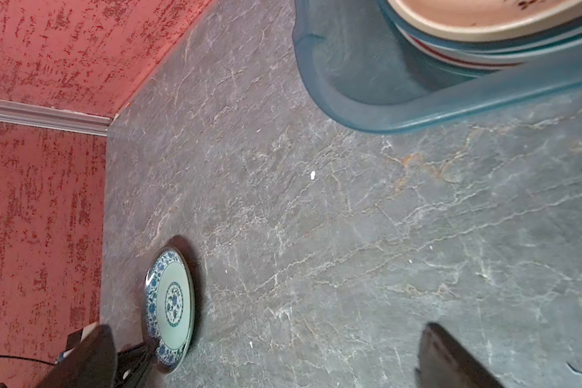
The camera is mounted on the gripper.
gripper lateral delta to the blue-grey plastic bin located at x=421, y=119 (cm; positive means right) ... 8
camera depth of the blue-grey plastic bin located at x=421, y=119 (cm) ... 17
